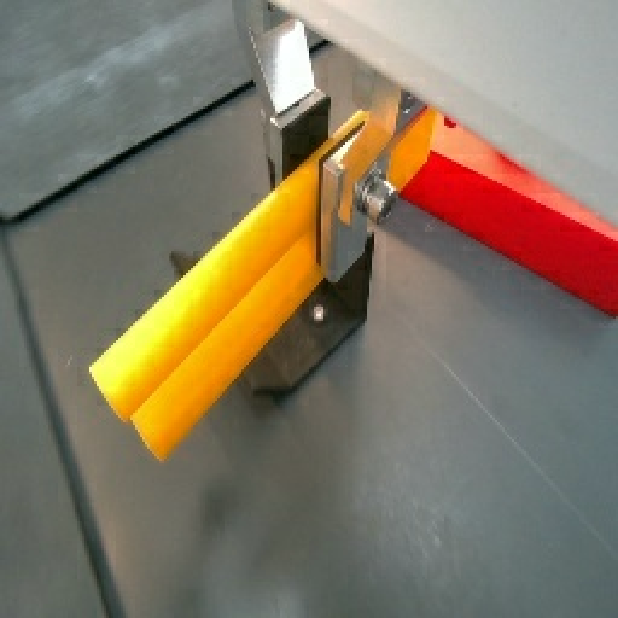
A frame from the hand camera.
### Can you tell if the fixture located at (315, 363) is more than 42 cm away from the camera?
No.

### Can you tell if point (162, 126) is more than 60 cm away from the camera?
No.

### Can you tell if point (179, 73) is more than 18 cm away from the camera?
Yes.

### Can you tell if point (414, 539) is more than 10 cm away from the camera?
Yes.

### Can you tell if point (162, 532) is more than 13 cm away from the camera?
Yes.

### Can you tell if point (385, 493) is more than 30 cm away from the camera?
No.

